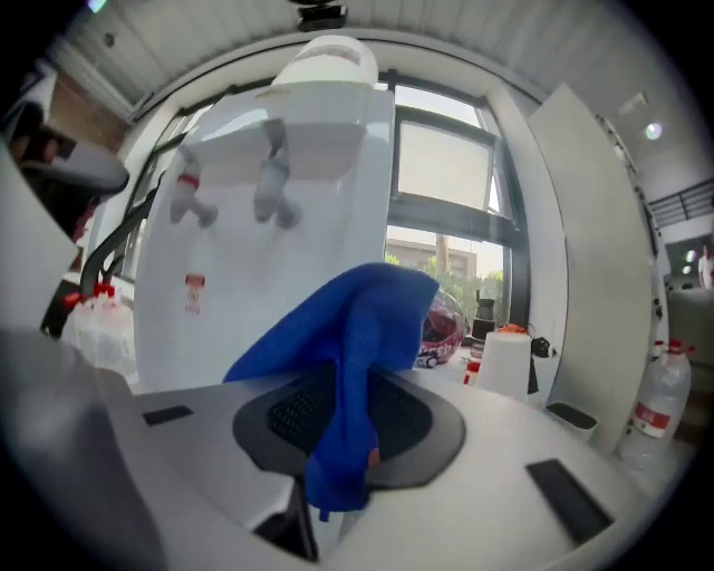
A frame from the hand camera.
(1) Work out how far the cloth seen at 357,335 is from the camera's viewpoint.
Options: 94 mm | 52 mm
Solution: 94 mm
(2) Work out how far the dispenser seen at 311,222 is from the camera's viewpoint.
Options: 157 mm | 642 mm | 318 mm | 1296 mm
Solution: 157 mm
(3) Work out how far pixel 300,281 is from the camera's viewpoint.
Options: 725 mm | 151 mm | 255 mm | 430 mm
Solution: 151 mm
